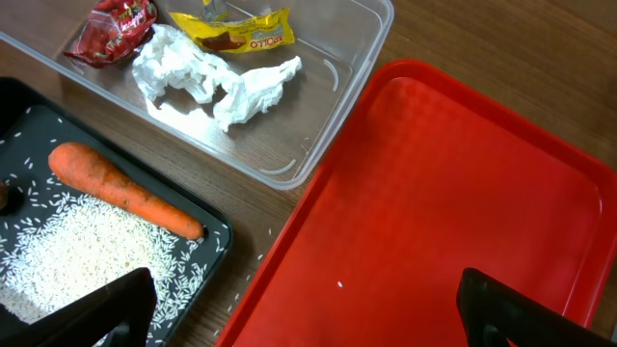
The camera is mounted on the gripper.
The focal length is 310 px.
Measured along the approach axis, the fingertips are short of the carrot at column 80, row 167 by 17.9 centimetres.
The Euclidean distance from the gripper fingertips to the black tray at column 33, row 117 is 36.8 centimetres.
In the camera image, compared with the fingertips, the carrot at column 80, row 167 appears higher.
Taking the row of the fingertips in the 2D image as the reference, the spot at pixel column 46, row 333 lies below it.
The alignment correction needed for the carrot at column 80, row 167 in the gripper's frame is 20.3 centimetres left and 4.3 centimetres down.
